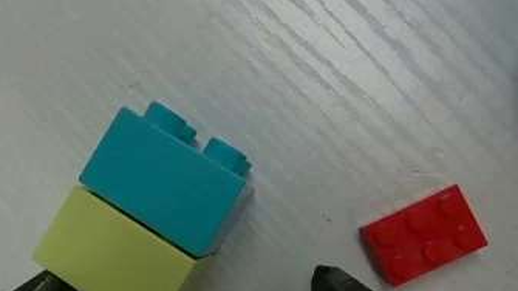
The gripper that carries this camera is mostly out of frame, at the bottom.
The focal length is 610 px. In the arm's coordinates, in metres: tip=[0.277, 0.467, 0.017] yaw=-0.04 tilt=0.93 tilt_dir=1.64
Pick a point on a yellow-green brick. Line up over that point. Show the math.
Yellow-green brick: pixel (136, 274)
Spot straight below the gripper: (191, 279)
Gap right in the image ~ -0.008 m
Gap up in the image ~ 0.003 m
Image right, in the arm's axes = (cos(yaw), sin(yaw)) = (cos(-0.04), sin(-0.04)) = (0.999, -0.040)
Image up, in the arm's axes = (-sin(yaw), cos(yaw)) = (0.040, 0.999)
Move = gap right * image right + gap up * image up = -0.008 * (0.999, -0.040) + 0.003 * (0.040, 0.999) = (-0.008, 0.003) m
Target = tip + move = (0.277, 0.467) + (-0.008, 0.003) = (0.269, 0.470) m
Distance to move = sqrt((-0.008)**2 + 0.003**2) = 0.009 m
Lined up already (within 0.02 m)? 0.009 < 0.02, so yes
